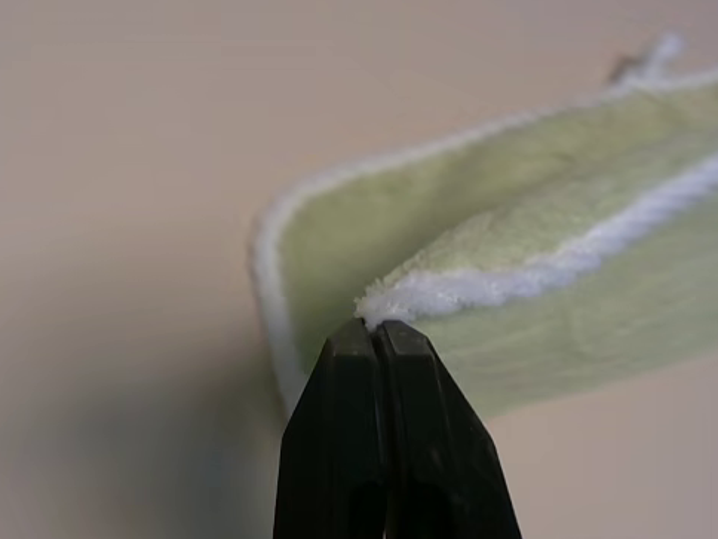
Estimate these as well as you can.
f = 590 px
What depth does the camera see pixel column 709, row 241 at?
26.3 cm
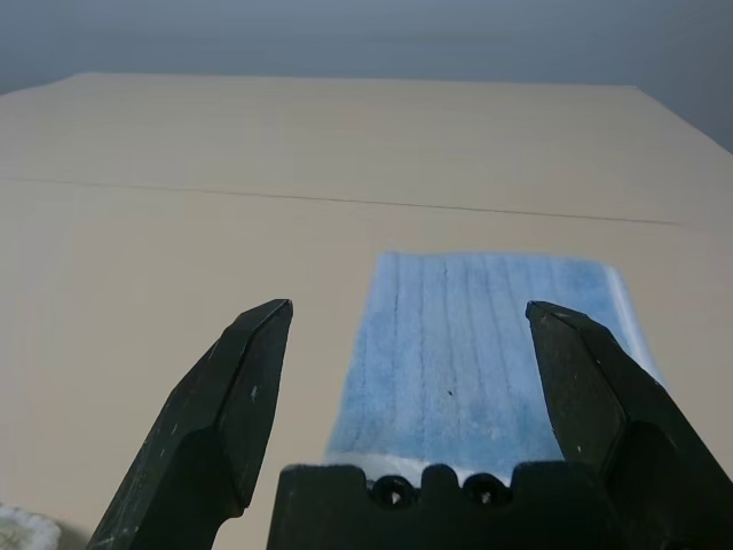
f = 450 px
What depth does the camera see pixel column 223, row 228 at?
34.6 cm
